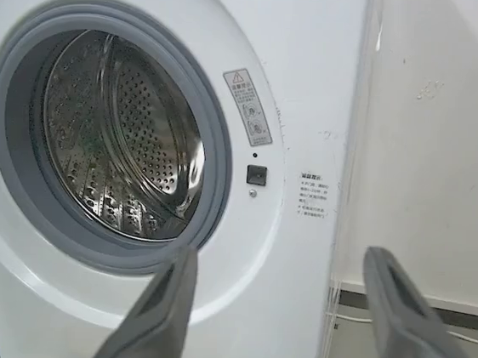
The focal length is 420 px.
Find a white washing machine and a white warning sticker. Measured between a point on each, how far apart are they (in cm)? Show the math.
White washing machine: pixel (190, 87), depth ≈ 44.8 cm
White warning sticker: pixel (242, 88), depth ≈ 43.8 cm
Gap across the image ≈ 5.7 cm
Depth gap = 44.8 − 43.8 = 1.0 cm
Total distance = √(gap across the image² + depth gap²) = √(5.7² + 1.0²) = 5.8 cm
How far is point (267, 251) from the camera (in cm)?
48.5
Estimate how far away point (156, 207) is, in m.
0.92
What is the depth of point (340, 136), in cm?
41.1
